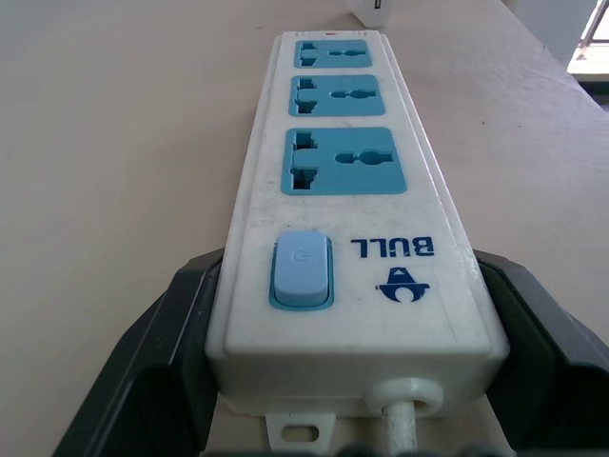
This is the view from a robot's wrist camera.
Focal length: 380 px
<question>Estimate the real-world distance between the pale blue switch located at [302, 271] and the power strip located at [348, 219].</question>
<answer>roughly 2.1 cm</answer>
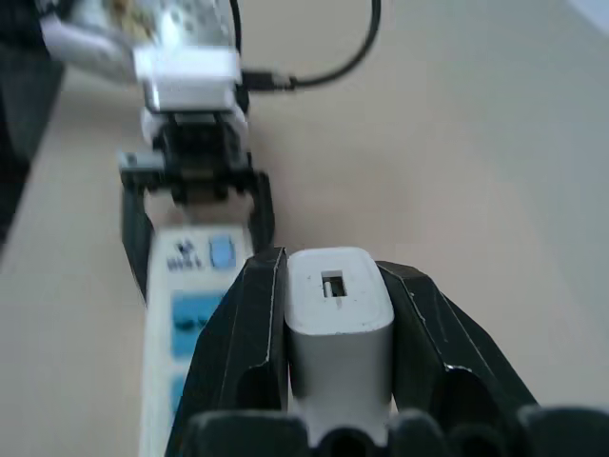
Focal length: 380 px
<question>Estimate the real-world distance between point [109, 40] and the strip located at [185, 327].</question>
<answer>roughly 19.1 cm</answer>
